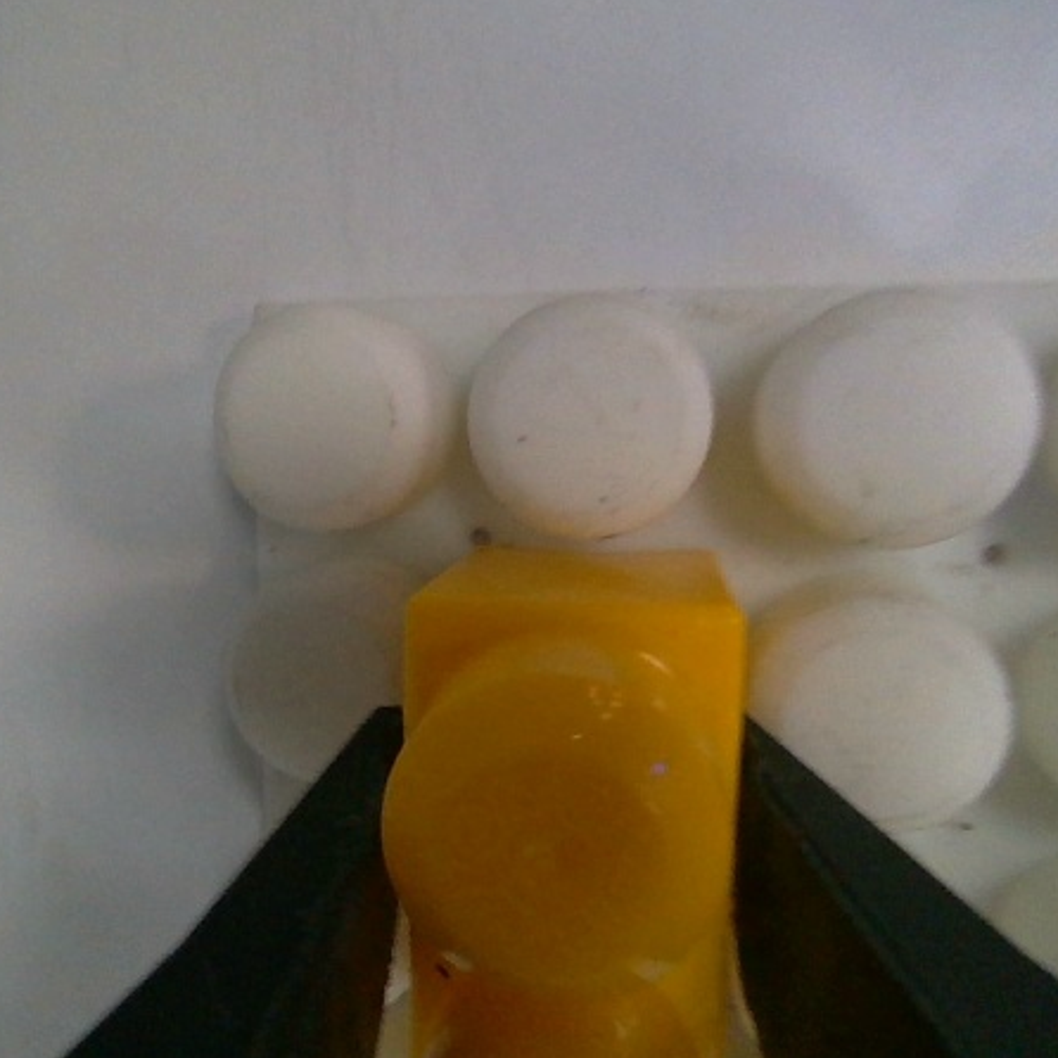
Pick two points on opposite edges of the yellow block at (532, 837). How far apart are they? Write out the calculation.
Physical size ≈ 2.8 cm
Edge pixels: (382, 834), (733, 843)
Size in the image = √((733 − 382)² + (843 − 834)²) = 351 px
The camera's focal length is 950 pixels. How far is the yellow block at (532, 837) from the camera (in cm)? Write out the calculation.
Distance from the camera = focal length × physical size ÷ size in the image = 950 × 2.8 ÷ 351 = 7.6 cm
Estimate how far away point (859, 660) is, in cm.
9.5
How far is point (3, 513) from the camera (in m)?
0.14
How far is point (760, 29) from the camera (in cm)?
10.9
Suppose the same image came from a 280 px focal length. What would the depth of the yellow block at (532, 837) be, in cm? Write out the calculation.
Distance from the camera = focal length × physical size ÷ size in the image = 280 × 2.8 ÷ 351 = 2.2 cm
